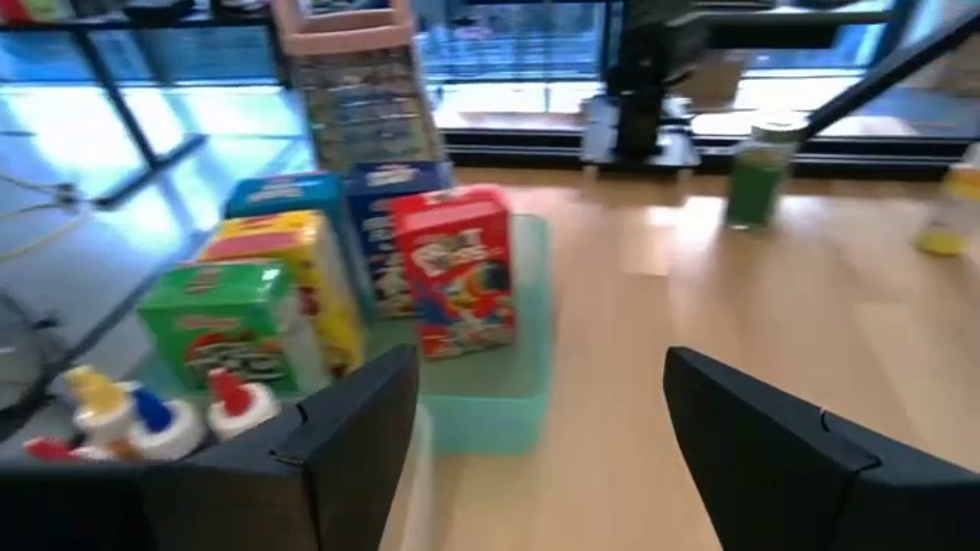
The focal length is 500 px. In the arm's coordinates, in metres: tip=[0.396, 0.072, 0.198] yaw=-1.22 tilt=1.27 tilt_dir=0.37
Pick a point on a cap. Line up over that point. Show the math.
Cap: at (230, 392)
Spot straight below the gripper: below the picture
Gap right in the picture ≈ -0.140 m
Gap up in the picture ≈ 0.076 m
Picture right, in the arm's axes = (cos(yaw), sin(yaw)) = (cos(-1.22), sin(-1.22)) = (0.344, -0.939)
Picture up, in the arm's axes = (-sin(yaw), cos(yaw)) = (0.939, 0.344)
Move = gap right * picture right + gap up * picture up = -0.140 * (0.344, -0.939) + 0.076 * (0.939, 0.344) = (0.023, 0.158) m
New position = tip + move = (0.396, 0.072) + (0.023, 0.158) = (0.419, 0.230) m
Distance to move = sqrt(0.023^2 + 0.158^2) = 0.160 m
Lined up already (within 0.02 m)? 0.160 >= 0.02, so no
